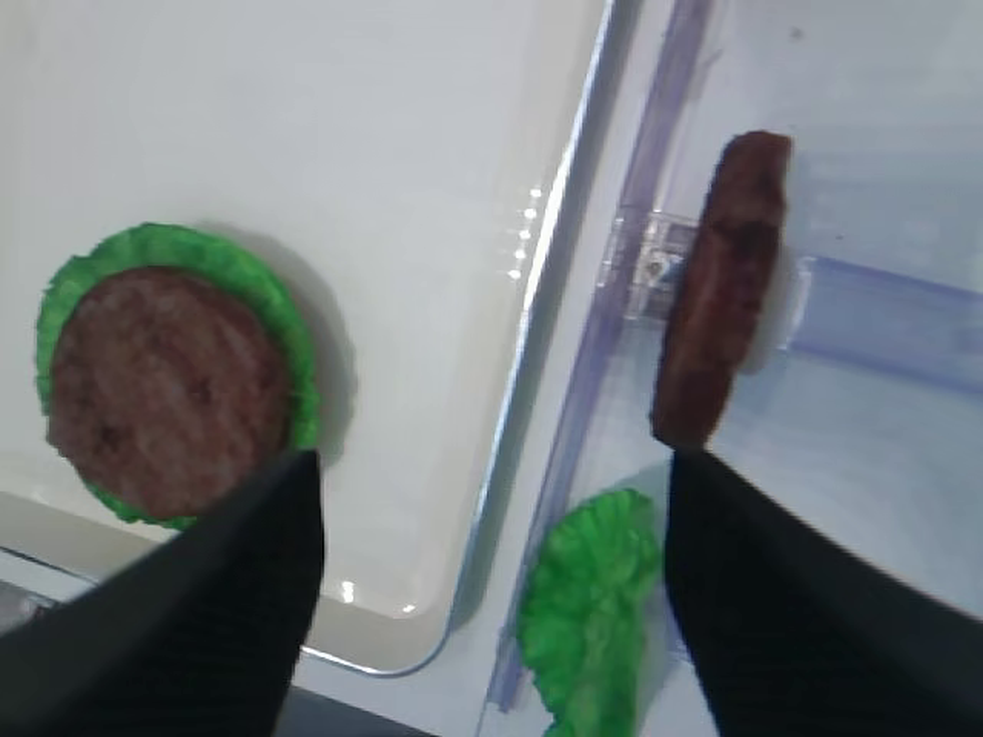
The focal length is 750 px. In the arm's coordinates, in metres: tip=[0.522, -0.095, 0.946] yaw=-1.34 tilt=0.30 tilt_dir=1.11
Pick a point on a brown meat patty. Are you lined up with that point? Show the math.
Brown meat patty: pixel (172, 380)
Spot straight below the gripper: (594, 332)
Gap right in the picture ≈ -0.143 m
Gap up in the picture ≈ -0.015 m
Picture right, in the arm's axes = (cos(yaw), sin(yaw)) = (cos(-1.34), sin(-1.34)) = (0.229, -0.973)
Picture up, in the arm's axes = (-sin(yaw), cos(yaw)) = (0.973, 0.229)
Move = gap right · picture right + gap up · picture up = -0.143 · (0.229, -0.973) + (-0.015) · (0.973, 0.229) = (-0.047, 0.136) m
Goal = tip + move = (0.522, -0.095) + (-0.047, 0.136) = (0.475, 0.041) m
Length of the move = √((-0.047)² + 0.136²) = 0.144 m
Lined up (within 0.02 m)? 0.144 ≥ 0.02, so no
